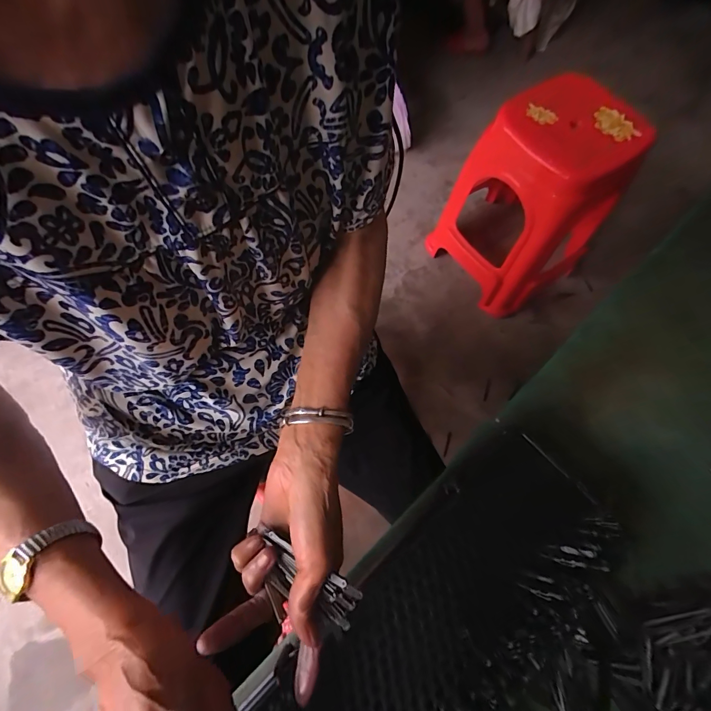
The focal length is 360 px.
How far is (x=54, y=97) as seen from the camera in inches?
5.38

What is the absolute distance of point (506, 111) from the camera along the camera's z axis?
0.83 metres

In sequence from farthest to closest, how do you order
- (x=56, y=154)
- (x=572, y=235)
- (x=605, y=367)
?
1. (x=572, y=235)
2. (x=605, y=367)
3. (x=56, y=154)

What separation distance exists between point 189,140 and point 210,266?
0.08 metres

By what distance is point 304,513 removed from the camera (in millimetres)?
258

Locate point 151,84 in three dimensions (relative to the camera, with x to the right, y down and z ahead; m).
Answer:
(-0.084, -0.112, 0.150)

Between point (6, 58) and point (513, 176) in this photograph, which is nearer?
point (6, 58)

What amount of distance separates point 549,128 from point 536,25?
46.43 inches

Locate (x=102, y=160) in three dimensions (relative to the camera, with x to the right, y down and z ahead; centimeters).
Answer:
(-11.2, -8.6, 16.1)

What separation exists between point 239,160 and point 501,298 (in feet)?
3.33

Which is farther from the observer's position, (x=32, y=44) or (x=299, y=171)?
(x=299, y=171)

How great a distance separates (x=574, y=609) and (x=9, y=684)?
1207 millimetres

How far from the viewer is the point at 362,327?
0.33 m

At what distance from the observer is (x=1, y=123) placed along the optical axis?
134 mm

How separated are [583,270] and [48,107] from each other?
54.63 inches

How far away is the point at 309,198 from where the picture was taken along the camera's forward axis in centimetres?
28.5

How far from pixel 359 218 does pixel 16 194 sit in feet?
0.75

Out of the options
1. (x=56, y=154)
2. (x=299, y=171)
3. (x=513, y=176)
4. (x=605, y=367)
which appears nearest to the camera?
(x=56, y=154)

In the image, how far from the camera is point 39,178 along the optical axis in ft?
0.51

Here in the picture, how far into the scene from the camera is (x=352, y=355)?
0.32m

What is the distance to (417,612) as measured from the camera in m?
0.31

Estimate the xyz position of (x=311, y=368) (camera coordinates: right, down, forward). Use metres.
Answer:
(-0.037, 0.011, 0.310)

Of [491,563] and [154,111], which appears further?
[491,563]
